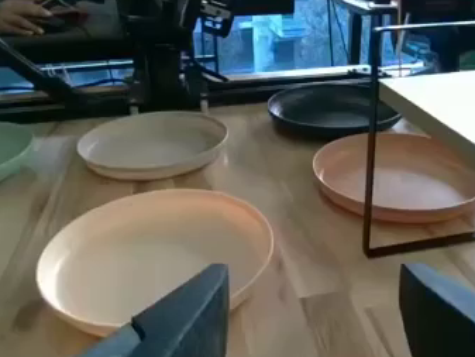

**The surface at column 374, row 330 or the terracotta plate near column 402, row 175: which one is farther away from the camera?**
The terracotta plate near column 402, row 175.

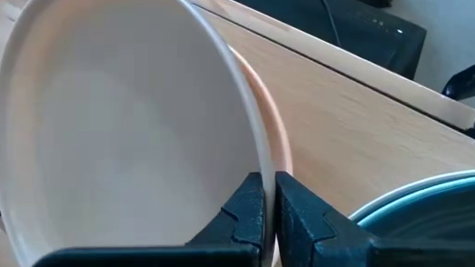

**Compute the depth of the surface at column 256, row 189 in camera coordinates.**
8.7 cm.

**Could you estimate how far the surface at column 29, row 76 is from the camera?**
17.9 cm.

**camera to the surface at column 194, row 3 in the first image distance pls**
56.2 cm.

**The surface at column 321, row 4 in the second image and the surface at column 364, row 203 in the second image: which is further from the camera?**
The surface at column 321, row 4 in the second image.

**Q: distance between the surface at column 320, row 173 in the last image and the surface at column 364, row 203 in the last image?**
2.9 cm.

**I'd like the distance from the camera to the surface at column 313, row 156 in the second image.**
17.1 cm.

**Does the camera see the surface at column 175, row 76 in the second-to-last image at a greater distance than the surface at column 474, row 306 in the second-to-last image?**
Yes.

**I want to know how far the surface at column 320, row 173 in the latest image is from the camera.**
17.0 cm.

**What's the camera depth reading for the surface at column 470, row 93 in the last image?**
29.1 cm.

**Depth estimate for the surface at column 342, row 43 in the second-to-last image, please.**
321.9 cm.

